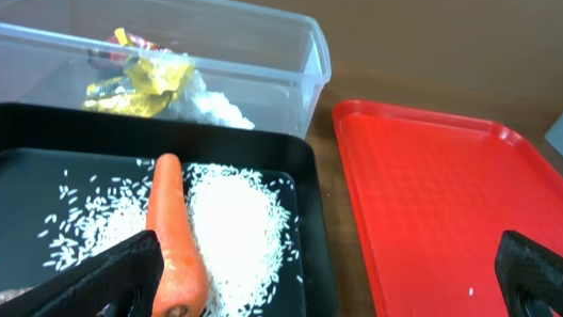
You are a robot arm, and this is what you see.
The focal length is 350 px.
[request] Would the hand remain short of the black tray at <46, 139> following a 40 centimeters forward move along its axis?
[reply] No.
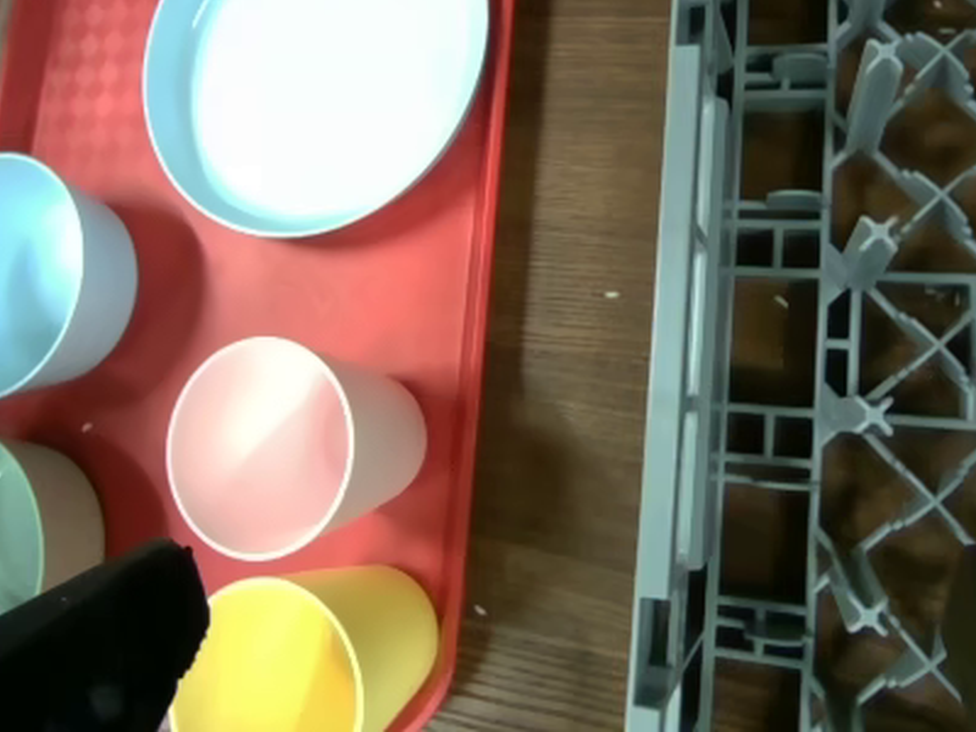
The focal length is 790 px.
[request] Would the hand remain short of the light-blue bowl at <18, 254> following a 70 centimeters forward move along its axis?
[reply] No.
